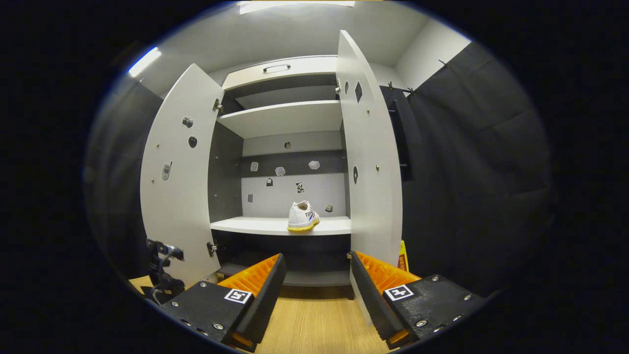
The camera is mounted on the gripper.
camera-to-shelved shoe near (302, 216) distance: 39 cm
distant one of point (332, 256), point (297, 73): point (332, 256)
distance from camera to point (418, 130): 86 cm
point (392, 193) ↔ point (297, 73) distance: 61 cm
